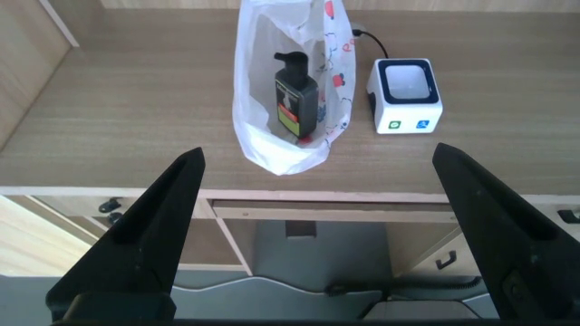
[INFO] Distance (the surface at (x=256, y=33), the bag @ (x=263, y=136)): 259 mm.
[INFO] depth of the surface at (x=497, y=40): 640 mm.
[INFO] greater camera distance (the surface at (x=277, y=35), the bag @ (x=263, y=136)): The surface at (x=277, y=35).
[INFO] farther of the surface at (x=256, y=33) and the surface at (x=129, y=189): The surface at (x=256, y=33).
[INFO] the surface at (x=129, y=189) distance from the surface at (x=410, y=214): 464 mm.
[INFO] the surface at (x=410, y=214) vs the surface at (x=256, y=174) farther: The surface at (x=410, y=214).
